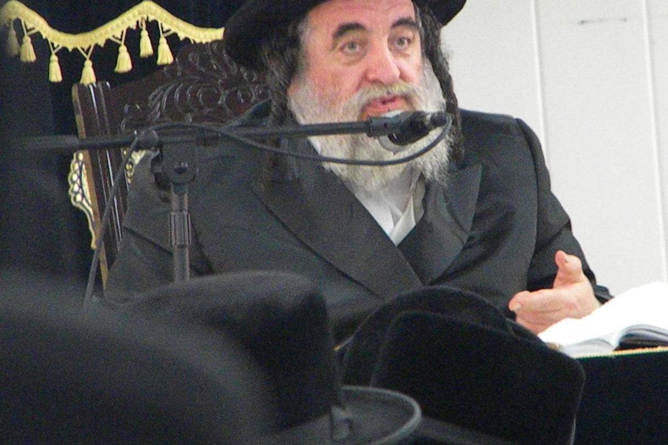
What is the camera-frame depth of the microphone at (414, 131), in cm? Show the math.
Opposite edges: (371, 136), (450, 115)
True span parallel to the image plane: about 9.9 cm
Span in pixels = sqrt((450 - 371)^2 + (136 - 115)^2) = 82 px
Focal length: about 7320 px
Depth = focal length * true span / span in pixels = 7320 * 9.9 / 82 = 883.8 cm
